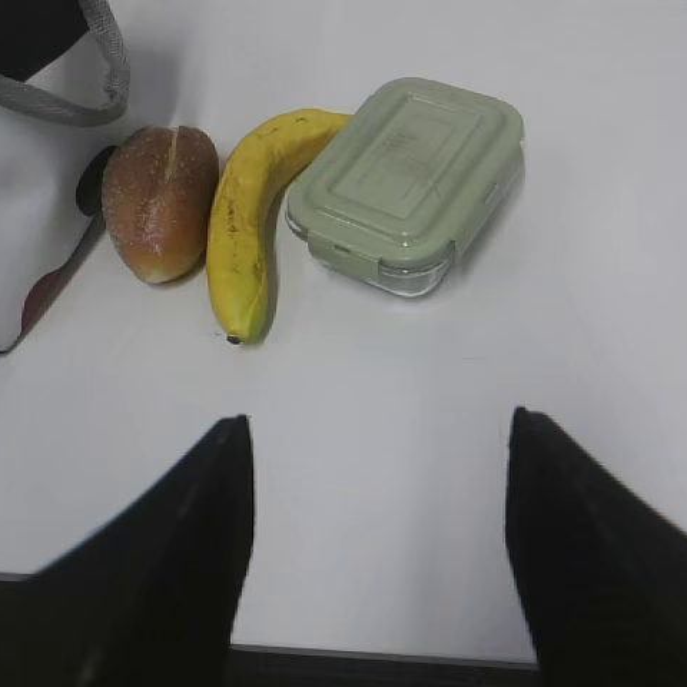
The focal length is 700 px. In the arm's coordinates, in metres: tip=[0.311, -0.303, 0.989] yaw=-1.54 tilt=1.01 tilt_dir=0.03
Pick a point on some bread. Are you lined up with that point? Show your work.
Bread: pixel (161, 201)
Going straight down, the gripper lands at: (370, 659)
Error right in the picture ≈ -0.120 m
Error up in the picture ≈ 0.240 m
Picture right, in the arm's axes = (cos(yaw), sin(yaw)) = (cos(-1.54), sin(-1.54)) = (0.031, -1.000)
Picture up, in the arm's axes = (-sin(yaw), cos(yaw)) = (1.000, 0.031)
Move = error right × picture right + error up × picture up = -0.120 × (0.031, -1.000) + 0.240 × (1.000, 0.031) = (0.236, 0.127) m
New position = tip + move = (0.311, -0.303) + (0.236, 0.127) = (0.547, -0.176) m
Distance to move = √(0.236² + 0.127²) = 0.268 m
Lined up (within 0.02 m)? 0.268 ≥ 0.02, so no
